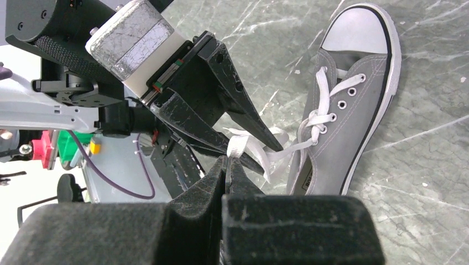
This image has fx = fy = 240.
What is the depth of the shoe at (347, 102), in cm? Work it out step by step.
Physical span ≈ 8.3 cm
Endpoints: (309, 93), (384, 112)
Span in pixels = √((384 - 309)² + (112 - 93)²) = 77 px
Distance from the camera = focal length · physical span / span in pixels = 240 · 8.3 / 77 = 25.9 cm
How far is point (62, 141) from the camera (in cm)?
93.4
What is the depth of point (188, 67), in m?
0.18
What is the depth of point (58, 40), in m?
0.17
